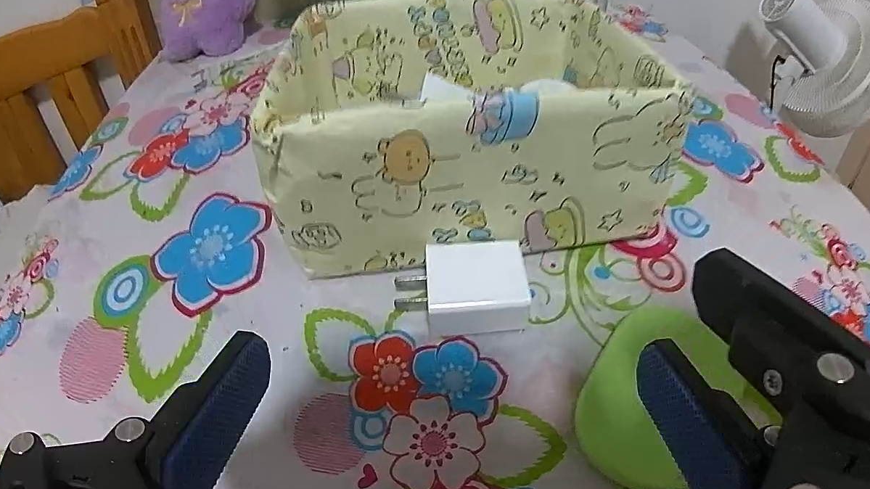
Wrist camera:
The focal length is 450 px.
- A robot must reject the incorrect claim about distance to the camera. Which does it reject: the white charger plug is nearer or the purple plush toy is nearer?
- the purple plush toy is nearer
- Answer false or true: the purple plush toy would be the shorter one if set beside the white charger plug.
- false
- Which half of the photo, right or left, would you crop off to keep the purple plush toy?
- right
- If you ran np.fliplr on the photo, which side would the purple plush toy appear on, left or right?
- right
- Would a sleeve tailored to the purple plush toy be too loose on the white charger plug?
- yes
